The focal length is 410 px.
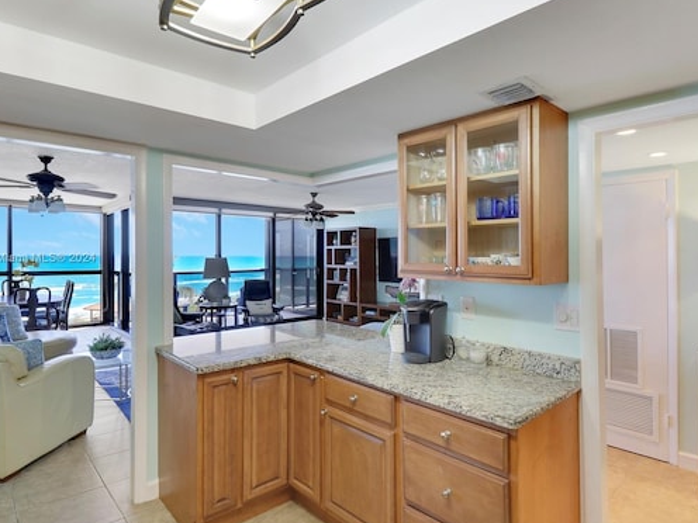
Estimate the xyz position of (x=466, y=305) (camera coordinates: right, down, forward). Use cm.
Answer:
(67, 25, 234)

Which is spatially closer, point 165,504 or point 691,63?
point 691,63

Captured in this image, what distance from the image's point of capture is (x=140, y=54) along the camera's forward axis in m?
1.84

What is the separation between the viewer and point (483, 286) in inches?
89.0

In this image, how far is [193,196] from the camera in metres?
6.78

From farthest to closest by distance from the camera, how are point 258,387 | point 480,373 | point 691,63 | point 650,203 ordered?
point 650,203
point 258,387
point 480,373
point 691,63

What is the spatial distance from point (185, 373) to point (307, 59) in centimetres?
173

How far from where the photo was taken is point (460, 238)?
2.02m

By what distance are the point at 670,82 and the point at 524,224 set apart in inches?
30.5

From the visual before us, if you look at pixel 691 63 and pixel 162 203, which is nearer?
pixel 691 63

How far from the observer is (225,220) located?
8.00m

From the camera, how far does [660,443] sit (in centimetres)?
299

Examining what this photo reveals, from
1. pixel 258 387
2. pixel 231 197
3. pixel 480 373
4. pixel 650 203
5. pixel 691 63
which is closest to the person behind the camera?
pixel 691 63

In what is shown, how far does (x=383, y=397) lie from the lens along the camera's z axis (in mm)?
1913

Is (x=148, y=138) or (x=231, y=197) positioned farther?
(x=231, y=197)

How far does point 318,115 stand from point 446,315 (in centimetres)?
128

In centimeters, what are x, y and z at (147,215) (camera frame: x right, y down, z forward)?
(-124, -28, 262)

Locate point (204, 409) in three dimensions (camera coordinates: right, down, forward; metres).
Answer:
(-0.75, 0.78, 2.21)

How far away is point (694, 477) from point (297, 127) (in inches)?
138

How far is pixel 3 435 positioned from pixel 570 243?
366 centimetres

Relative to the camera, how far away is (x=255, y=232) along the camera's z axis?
866 cm

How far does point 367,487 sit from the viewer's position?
1993 mm

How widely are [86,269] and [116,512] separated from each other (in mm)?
6988
